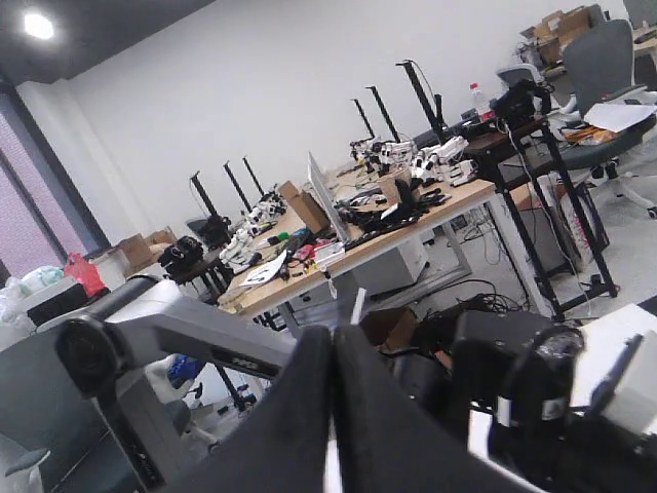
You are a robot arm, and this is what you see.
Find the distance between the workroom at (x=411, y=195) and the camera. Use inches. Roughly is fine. ~81 inches
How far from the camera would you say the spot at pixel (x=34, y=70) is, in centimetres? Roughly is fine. ~493 centimetres
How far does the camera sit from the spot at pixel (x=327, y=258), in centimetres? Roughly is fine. ~195 centimetres
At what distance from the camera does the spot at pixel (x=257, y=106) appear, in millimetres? ~5061 millimetres
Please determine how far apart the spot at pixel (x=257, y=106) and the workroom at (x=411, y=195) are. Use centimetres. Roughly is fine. ~336 centimetres
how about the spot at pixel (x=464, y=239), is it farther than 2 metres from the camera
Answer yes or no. yes
